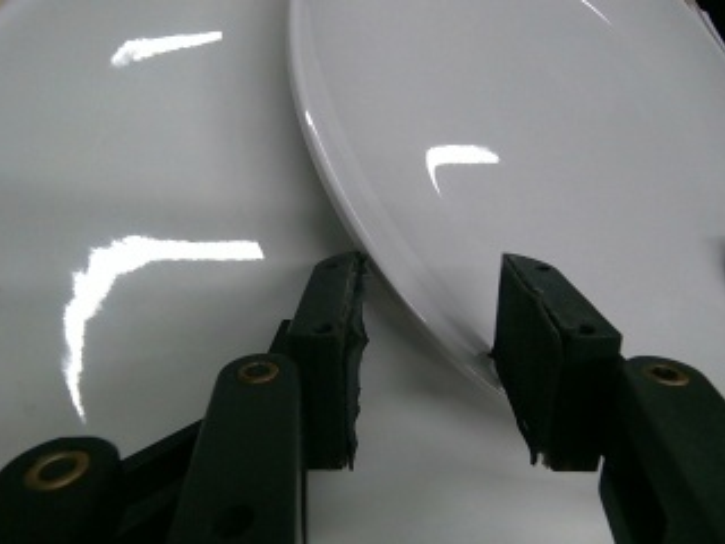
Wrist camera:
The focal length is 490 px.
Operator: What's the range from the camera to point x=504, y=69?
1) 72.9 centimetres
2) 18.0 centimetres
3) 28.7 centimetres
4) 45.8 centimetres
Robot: 2) 18.0 centimetres
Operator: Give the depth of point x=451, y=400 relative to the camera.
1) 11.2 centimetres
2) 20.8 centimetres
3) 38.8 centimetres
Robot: 1) 11.2 centimetres
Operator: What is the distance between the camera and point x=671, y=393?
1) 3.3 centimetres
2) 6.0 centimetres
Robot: 2) 6.0 centimetres
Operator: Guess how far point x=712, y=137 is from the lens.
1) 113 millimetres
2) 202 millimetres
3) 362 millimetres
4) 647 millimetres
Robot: 2) 202 millimetres
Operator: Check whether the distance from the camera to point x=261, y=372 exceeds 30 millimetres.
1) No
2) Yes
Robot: 2) Yes
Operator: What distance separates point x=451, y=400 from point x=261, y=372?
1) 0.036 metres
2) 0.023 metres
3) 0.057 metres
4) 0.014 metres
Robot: 3) 0.057 metres
